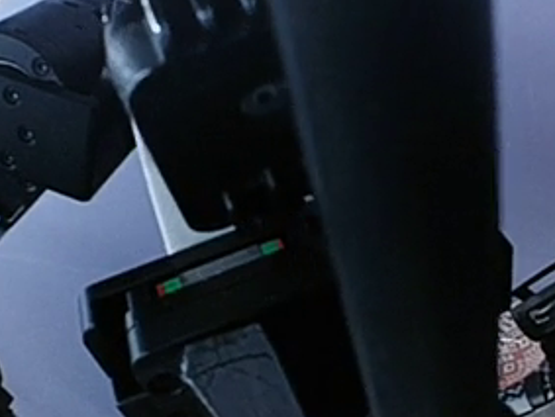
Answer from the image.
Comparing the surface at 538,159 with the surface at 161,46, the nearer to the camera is the surface at 161,46.
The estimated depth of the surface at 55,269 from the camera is 59.6 centimetres.
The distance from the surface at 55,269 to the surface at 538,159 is 50.9 centimetres.
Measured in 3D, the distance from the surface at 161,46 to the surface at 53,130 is 14.1 centimetres.
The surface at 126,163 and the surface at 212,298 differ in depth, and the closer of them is the surface at 212,298.
